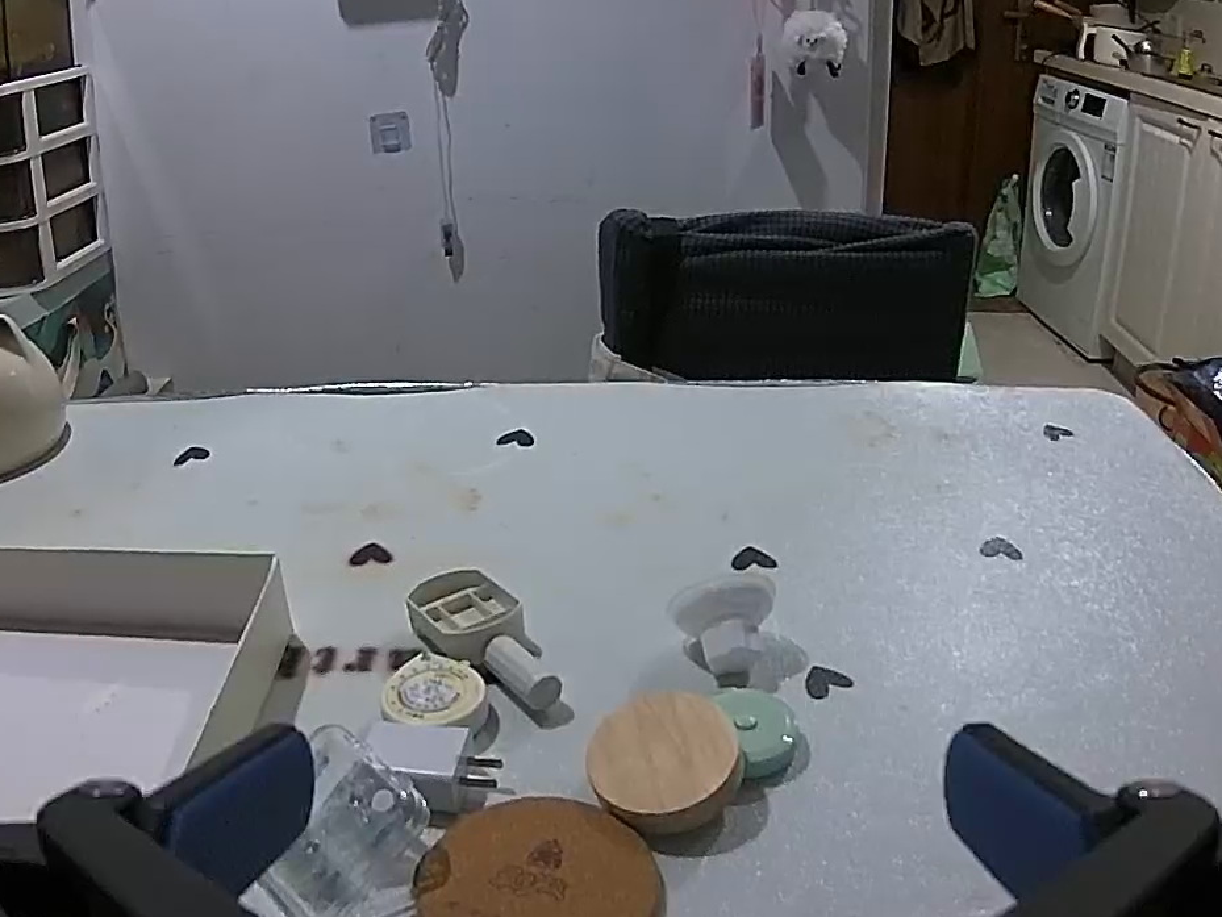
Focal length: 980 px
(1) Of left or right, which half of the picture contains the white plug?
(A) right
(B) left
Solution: B
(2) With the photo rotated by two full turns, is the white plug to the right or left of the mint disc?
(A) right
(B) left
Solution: B
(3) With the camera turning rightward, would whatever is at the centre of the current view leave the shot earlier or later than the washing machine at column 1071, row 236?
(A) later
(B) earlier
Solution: B
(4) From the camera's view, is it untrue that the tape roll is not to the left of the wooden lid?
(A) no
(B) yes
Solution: B
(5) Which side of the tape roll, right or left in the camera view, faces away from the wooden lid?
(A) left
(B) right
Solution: A
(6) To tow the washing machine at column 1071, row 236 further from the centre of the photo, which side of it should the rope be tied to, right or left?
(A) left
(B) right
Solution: B
